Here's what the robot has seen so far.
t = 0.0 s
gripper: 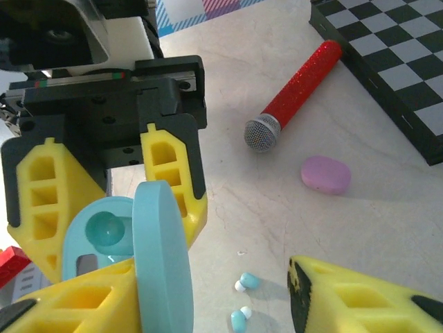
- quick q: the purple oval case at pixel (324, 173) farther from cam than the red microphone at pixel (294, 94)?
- Nope.
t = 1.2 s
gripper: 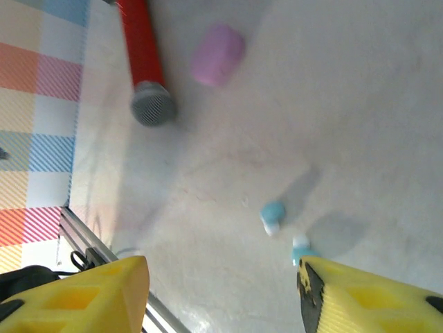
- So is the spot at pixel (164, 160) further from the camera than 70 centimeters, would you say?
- Nope.
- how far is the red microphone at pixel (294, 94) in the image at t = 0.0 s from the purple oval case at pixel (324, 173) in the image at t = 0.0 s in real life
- About 13.2 centimeters.
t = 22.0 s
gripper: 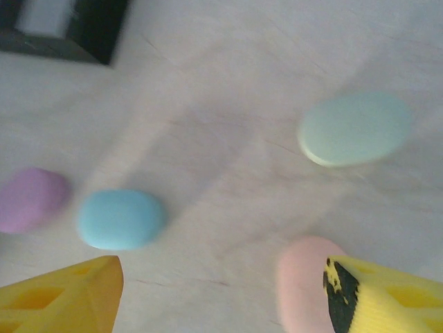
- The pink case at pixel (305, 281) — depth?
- About 15.0 centimeters.
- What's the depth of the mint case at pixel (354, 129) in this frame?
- About 15.5 centimeters.
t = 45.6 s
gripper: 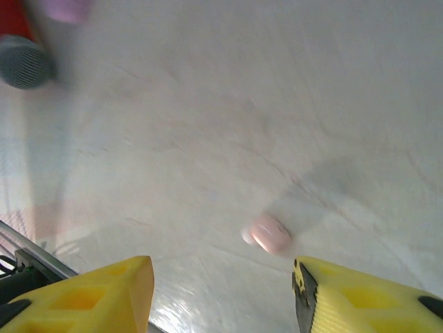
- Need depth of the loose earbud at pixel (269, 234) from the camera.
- About 14.4 centimeters.
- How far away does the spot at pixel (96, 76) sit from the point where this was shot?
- About 24.3 centimeters.
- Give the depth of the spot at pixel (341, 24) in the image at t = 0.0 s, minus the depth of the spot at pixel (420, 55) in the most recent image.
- 34.5 centimeters.
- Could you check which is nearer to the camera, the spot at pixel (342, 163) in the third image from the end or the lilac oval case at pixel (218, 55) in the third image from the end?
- The spot at pixel (342, 163) in the third image from the end.
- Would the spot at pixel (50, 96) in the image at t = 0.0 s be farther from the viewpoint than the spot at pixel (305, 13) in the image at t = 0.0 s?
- Nope.
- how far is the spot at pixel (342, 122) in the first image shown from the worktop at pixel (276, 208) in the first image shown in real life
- About 16.6 centimeters.
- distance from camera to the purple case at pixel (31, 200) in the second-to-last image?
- About 20.2 centimeters.
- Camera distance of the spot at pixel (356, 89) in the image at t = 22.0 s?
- About 18.3 centimeters.
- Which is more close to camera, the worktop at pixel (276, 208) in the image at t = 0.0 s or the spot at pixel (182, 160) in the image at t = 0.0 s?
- The spot at pixel (182, 160) in the image at t = 0.0 s.
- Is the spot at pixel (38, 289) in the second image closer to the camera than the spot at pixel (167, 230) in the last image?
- Yep.
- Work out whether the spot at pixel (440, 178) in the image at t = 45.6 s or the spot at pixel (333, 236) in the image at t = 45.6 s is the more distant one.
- The spot at pixel (333, 236) in the image at t = 45.6 s.
